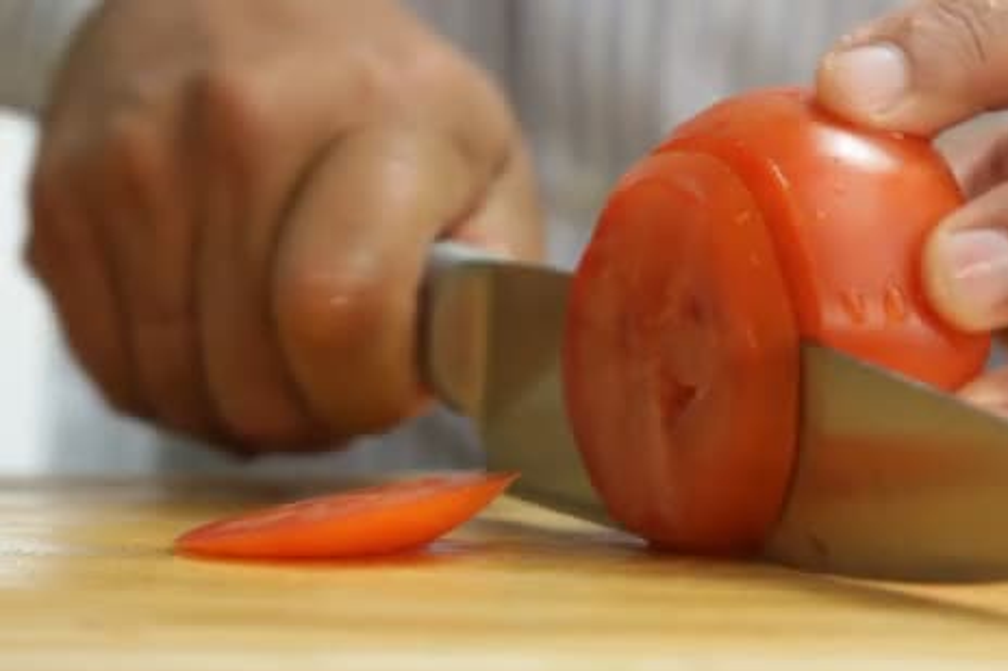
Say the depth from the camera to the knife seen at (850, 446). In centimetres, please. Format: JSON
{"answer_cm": 46.6}
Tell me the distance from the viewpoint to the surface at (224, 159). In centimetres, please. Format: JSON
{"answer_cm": 65.5}
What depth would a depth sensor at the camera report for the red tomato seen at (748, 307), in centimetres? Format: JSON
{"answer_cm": 46.9}
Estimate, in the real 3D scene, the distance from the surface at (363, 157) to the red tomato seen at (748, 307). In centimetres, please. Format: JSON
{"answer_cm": 20.0}
